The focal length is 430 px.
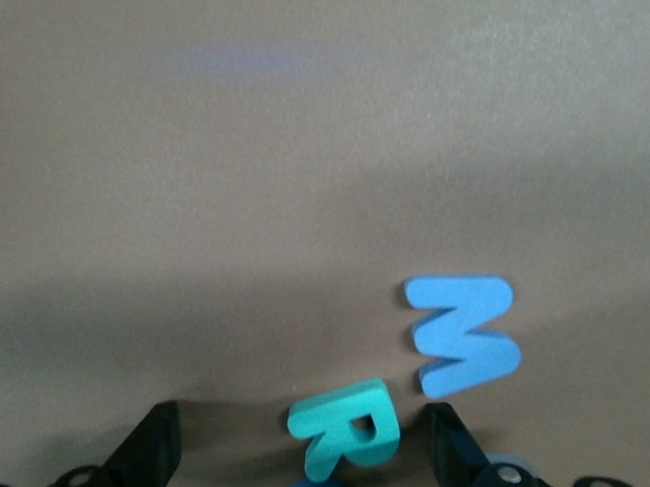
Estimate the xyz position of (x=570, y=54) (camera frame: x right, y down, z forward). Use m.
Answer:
(0.073, -0.056, 0.125)

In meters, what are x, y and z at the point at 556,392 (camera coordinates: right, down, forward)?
(0.076, 0.049, 0.136)

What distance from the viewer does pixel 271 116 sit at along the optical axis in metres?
0.132

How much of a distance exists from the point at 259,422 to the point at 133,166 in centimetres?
9.4

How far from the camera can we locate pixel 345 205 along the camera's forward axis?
134 millimetres

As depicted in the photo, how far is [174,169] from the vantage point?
13.6cm

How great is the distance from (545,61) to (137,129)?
0.415ft

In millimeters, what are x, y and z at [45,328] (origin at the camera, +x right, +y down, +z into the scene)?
(-95, 29, 145)

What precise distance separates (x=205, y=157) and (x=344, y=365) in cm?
8.0

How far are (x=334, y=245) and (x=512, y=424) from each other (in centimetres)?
8.4

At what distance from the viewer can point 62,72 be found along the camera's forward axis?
0.135 m

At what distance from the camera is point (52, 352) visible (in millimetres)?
146

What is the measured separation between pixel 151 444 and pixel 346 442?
0.059 meters

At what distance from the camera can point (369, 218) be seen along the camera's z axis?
0.134 meters

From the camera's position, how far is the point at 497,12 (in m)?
0.125

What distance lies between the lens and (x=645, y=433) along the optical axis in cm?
13.6

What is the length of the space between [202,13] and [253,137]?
0.040 meters

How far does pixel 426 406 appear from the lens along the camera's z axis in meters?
0.140
